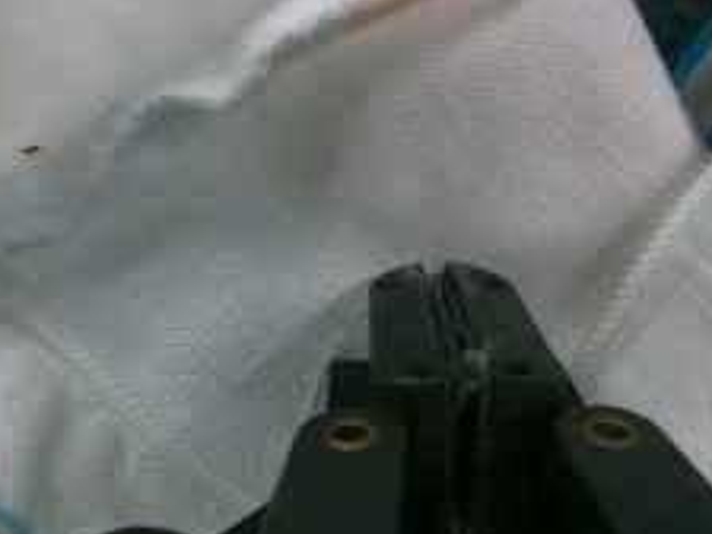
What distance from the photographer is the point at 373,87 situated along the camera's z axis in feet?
0.353

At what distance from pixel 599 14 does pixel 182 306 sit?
0.082m

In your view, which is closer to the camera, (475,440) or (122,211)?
(475,440)

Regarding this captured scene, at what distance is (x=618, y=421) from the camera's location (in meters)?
0.072

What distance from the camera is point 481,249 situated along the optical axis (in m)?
0.116

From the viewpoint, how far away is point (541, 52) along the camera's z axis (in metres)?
0.097

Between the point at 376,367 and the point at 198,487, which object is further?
the point at 198,487

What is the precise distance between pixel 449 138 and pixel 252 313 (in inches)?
1.81

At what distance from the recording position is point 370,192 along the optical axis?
11.9cm

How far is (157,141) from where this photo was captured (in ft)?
0.412

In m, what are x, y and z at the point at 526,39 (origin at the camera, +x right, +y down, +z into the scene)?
(0.024, -0.032, 0.097)

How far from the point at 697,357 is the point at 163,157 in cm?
9.8

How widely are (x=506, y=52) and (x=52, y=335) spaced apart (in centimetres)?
8.8

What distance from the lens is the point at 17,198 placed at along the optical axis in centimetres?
13.1

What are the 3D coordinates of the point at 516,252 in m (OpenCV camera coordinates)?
(0.027, -0.002, 0.115)

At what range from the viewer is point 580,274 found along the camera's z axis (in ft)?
0.373

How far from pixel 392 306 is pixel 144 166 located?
2.31 inches

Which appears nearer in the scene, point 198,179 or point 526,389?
point 526,389

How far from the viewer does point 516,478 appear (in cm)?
7.8

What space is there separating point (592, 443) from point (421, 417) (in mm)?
19

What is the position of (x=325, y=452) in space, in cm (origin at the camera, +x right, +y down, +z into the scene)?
(-0.3, 1.9, 6.8)
